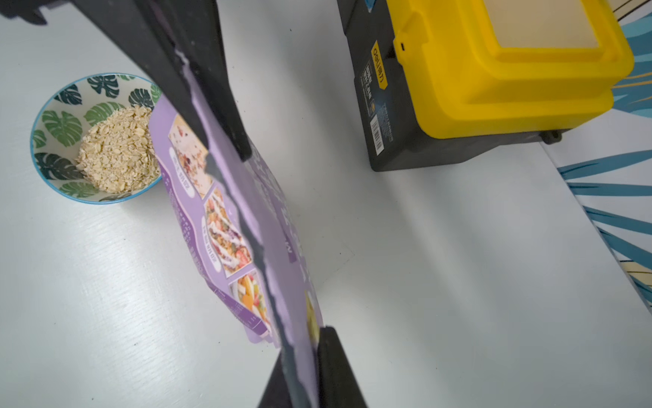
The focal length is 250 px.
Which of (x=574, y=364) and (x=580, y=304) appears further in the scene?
(x=580, y=304)

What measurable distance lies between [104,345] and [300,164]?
0.262 metres

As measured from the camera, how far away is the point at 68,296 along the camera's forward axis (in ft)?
0.753

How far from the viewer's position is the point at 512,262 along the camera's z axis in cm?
35.9

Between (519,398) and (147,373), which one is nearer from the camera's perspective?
(147,373)

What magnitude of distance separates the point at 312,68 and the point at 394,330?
331 millimetres

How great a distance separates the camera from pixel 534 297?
35.7 cm

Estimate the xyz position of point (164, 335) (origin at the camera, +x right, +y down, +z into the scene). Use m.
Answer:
(-0.161, 0.122, 0.244)

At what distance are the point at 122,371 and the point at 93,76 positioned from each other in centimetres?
26.4

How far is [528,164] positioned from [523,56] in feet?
0.924

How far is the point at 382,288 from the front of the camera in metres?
0.307

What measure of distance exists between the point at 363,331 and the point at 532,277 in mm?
250

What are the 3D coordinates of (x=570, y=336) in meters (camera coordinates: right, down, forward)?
(0.320, 0.161, 0.358)

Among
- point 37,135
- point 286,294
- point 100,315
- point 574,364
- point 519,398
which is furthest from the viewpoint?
point 574,364

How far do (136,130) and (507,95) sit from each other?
328 mm

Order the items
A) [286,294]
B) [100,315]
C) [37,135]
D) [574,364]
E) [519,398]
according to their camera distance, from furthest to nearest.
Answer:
[574,364] > [519,398] > [100,315] > [37,135] > [286,294]

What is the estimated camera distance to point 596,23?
20.6 cm

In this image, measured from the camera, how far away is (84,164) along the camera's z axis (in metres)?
0.232

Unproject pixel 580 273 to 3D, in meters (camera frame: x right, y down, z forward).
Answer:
(0.360, 0.091, 0.384)

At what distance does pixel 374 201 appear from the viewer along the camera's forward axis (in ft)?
1.076

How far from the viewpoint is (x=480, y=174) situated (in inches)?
14.86

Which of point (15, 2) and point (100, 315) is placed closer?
point (15, 2)

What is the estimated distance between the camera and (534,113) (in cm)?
20.2
